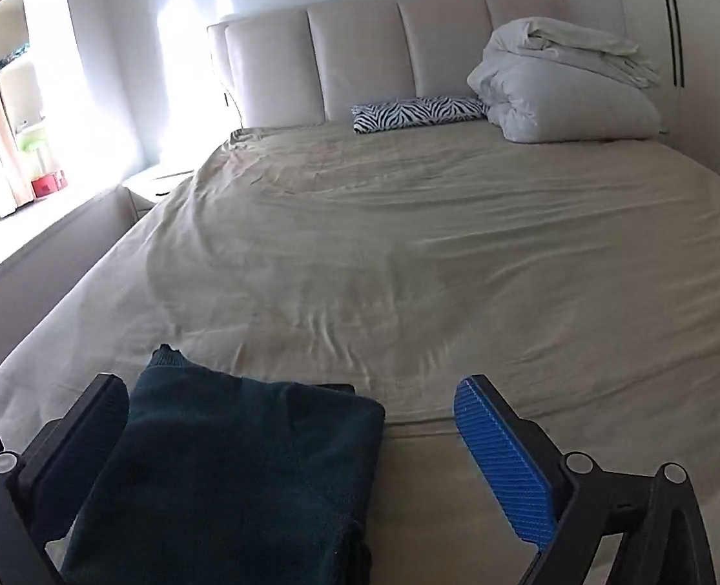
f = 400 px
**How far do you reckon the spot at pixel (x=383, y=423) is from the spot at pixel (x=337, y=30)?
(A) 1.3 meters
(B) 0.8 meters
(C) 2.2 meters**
(C)

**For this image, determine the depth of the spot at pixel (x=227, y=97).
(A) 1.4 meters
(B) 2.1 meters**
(B)

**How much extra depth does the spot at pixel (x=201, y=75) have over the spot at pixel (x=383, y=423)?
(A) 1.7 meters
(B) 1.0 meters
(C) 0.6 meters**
(A)

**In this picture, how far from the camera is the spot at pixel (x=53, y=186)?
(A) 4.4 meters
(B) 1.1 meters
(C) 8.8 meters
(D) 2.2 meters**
(D)

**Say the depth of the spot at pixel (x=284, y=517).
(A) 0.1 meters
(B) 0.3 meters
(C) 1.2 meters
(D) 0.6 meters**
(B)

